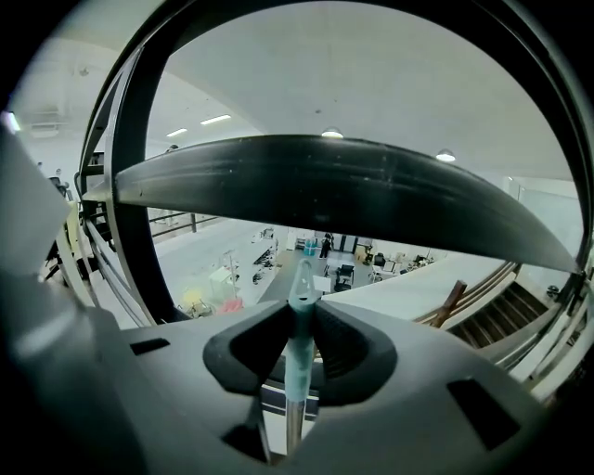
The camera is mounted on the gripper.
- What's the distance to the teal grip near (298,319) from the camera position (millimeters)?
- 95 mm
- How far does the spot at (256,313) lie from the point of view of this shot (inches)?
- 3.0 in
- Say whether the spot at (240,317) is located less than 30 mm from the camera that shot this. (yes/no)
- no
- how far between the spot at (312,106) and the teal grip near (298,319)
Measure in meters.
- 4.230 m
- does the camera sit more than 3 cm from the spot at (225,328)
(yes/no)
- yes
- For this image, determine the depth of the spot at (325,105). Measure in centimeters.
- 271.7 cm
